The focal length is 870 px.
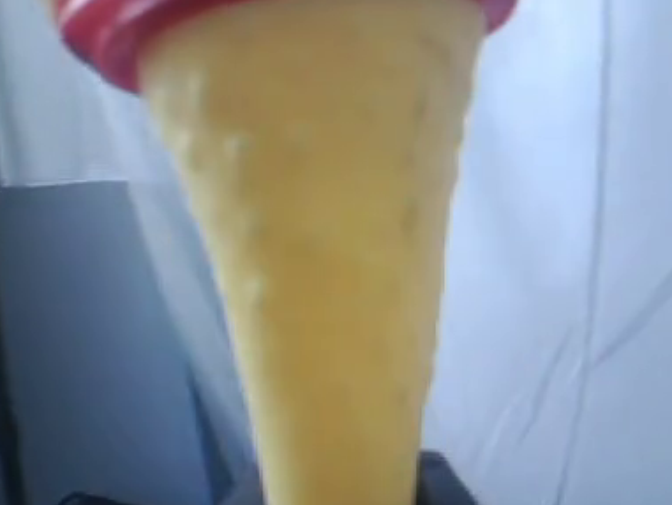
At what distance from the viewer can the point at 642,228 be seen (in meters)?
0.62

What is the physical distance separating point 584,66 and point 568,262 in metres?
0.14

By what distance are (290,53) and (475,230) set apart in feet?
2.10

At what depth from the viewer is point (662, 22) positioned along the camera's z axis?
579 mm

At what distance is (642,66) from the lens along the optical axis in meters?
0.59

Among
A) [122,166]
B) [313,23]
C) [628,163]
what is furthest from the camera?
[122,166]

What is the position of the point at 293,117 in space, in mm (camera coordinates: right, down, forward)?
(-4, -11, 75)

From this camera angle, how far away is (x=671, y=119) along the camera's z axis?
590 millimetres

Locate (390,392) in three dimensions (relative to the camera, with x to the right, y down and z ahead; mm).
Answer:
(5, 13, 81)

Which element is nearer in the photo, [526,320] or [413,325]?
[413,325]

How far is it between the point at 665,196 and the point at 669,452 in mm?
198

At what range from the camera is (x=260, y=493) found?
0.332 ft

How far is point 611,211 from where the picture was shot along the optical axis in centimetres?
63.2

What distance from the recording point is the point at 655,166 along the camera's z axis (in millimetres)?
605

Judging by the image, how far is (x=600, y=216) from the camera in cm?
63.8

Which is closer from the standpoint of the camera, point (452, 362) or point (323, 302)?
point (323, 302)

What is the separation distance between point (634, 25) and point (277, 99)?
572 mm

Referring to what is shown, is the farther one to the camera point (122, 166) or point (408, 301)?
point (122, 166)

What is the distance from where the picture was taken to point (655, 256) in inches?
24.50

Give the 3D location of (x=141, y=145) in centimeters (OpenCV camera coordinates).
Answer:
(-21.7, -11.9, 98.0)

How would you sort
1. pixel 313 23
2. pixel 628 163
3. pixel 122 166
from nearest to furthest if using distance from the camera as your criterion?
1. pixel 313 23
2. pixel 628 163
3. pixel 122 166
